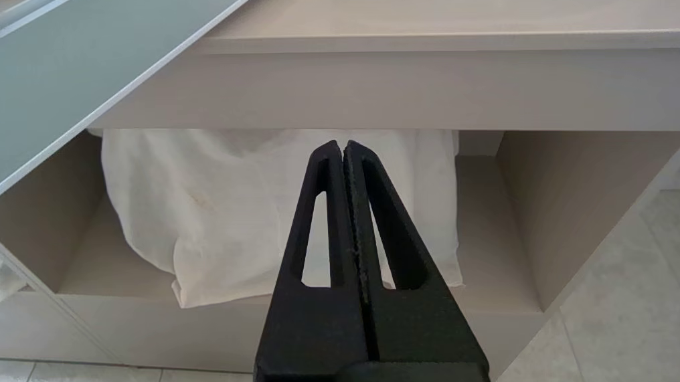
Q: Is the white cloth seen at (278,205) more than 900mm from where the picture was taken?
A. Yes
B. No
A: B
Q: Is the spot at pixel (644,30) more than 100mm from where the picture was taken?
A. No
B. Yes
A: B
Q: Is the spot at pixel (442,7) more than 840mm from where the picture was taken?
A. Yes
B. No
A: B
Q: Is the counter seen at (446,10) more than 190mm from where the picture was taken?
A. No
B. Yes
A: B
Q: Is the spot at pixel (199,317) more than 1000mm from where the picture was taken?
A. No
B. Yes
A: A
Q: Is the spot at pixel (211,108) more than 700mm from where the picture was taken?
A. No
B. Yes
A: A
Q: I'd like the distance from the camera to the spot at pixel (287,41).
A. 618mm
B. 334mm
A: B
